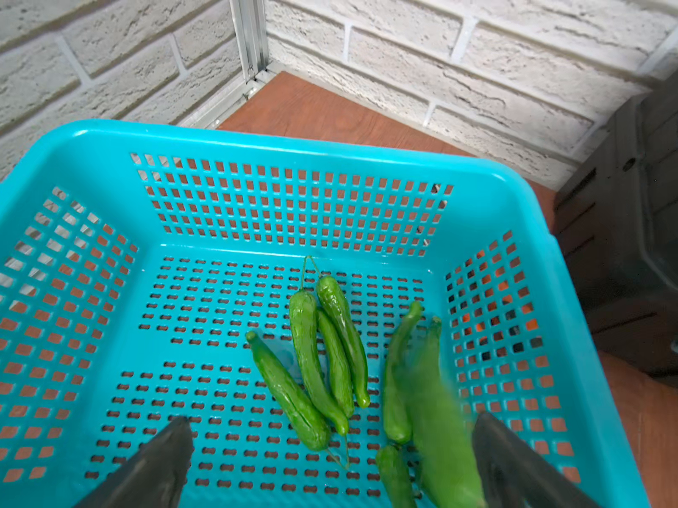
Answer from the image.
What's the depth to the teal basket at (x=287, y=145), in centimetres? about 21.0 cm
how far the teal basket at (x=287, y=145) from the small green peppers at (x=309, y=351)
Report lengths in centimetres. about 14.7 cm
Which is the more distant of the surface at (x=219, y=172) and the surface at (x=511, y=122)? the surface at (x=511, y=122)
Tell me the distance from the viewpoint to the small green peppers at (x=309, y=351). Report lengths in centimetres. about 22.0 cm
